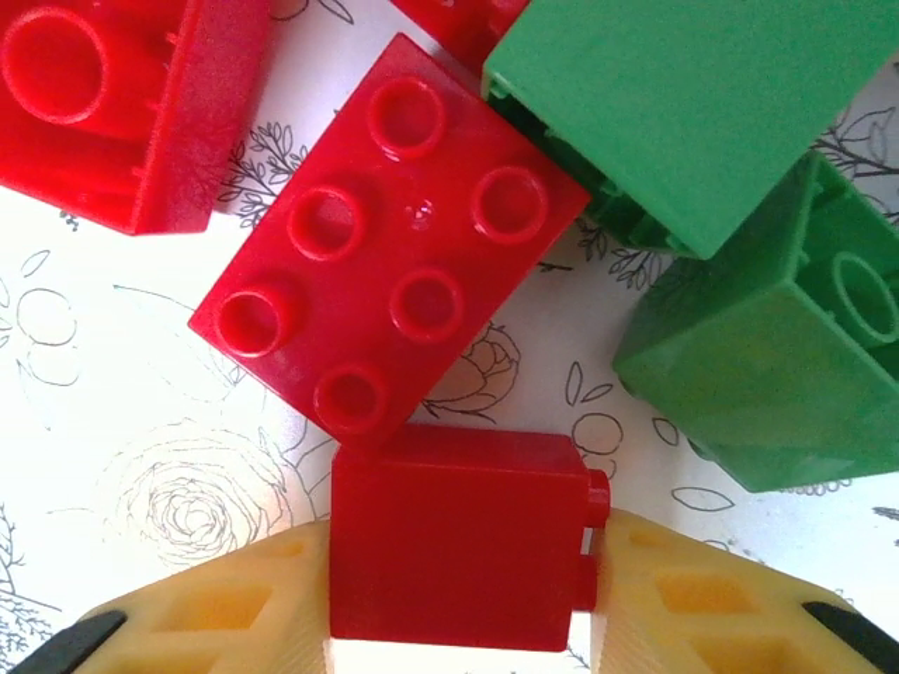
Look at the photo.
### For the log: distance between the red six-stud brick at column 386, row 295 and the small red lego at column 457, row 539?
around 1.5 inches

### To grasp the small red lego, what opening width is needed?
around 1.5 inches

